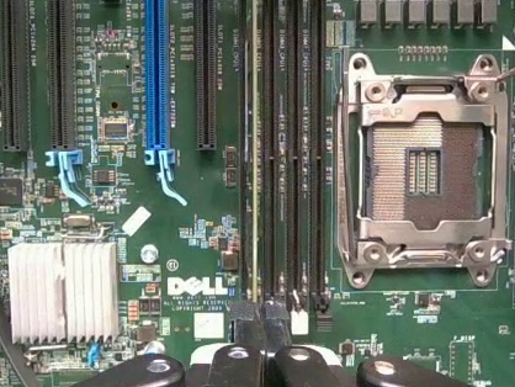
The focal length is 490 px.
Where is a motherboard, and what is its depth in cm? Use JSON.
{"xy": [187, 237], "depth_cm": 21.5}
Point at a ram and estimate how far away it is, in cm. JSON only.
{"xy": [255, 139], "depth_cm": 20.7}
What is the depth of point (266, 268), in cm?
21.4
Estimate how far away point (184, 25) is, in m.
0.211
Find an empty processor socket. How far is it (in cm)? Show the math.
Location: (426, 169)
Endpoints: (421, 76), (423, 267)
Apparent span = sqrt((423 - 421)**2 + (267 - 76)**2) = 191 px
True span ~ 8.4 cm
Distance from the camera = focal length * true span / apparent span = 490 * 8.4 / 191 = 21.5 cm
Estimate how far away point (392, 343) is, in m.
0.220
